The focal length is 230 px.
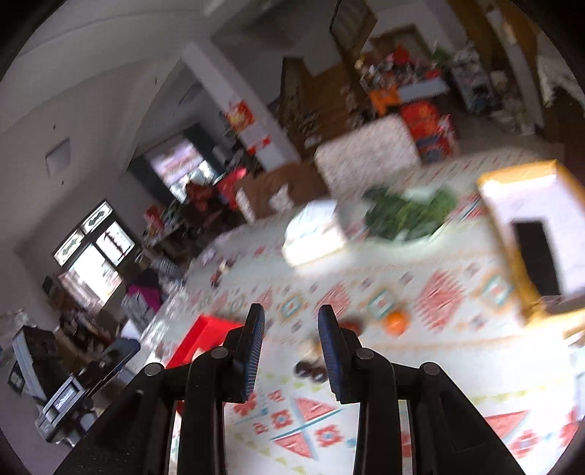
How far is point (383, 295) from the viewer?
328 millimetres

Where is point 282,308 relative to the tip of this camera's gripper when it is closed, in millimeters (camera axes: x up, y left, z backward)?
(-78, 15, -317)

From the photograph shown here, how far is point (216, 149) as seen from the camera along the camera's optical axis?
6299 millimetres

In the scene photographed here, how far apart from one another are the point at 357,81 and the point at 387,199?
2849mm

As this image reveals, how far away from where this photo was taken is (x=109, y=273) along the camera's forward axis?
12.704ft

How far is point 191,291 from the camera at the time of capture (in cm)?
82.4

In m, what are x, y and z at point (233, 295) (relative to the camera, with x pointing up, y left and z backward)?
(-0.119, 0.155, -0.603)

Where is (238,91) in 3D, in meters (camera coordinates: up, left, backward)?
(1.936, 0.614, -2.154)

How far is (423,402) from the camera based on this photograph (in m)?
0.05

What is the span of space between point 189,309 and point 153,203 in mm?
5390

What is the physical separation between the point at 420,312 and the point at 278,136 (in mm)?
2811

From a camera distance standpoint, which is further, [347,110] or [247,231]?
[347,110]

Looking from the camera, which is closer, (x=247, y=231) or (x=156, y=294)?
(x=247, y=231)

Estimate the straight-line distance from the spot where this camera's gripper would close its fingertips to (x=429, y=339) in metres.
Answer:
0.21

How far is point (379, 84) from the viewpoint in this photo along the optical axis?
1.91 meters

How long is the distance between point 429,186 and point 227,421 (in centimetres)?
65.2

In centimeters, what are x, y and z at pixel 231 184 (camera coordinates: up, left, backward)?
(92.2, 78.3, -289.6)

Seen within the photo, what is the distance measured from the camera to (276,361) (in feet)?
1.14

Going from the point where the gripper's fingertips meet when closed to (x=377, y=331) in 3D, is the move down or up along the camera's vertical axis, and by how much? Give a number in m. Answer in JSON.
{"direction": "down", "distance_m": 0.076}

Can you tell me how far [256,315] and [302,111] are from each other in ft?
13.85

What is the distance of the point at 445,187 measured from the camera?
41.2 centimetres

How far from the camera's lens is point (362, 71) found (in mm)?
1949

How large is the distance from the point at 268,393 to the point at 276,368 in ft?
0.15

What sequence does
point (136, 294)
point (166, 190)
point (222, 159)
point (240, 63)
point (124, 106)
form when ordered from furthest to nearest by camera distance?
point (222, 159) → point (166, 190) → point (240, 63) → point (124, 106) → point (136, 294)

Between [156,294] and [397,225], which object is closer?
[397,225]

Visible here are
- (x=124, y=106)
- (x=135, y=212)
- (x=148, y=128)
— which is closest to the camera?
(x=124, y=106)

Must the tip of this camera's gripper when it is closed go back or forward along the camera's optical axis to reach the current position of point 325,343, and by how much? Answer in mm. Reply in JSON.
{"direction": "back", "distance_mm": 36}
